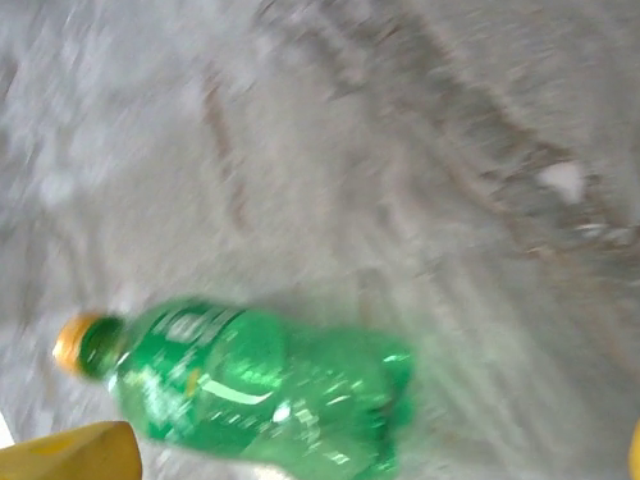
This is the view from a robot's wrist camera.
Q: If you traced a finger across the picture starting from its left side, would it hit the orange cap at pixel column 69, row 339 after the green bottle at pixel column 220, row 380?
A: no
Q: If the orange cap at pixel column 69, row 339 is struck on the side facing away from the green bottle at pixel column 220, row 380, which way does it get knocked from the camera's view, right or left?
A: right
